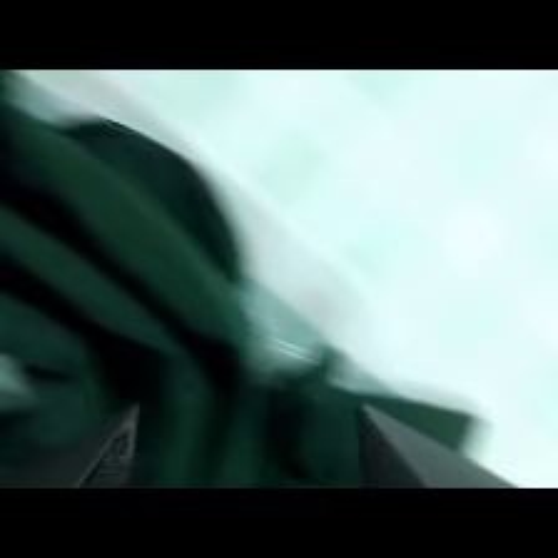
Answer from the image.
What's the camera's distance to pixel 240,352, in inches?
Answer:
12.9 inches.
Straight-line distance, pixel 108,337 to pixel 307,247, in inches?
Answer:
5.0 inches.
Pixel 170,225 to pixel 240,352, how far, in inches?
Answer:
3.3 inches.
Along the viewing direction, how far away is pixel 108,337, in inches?
Answer:
12.8 inches.
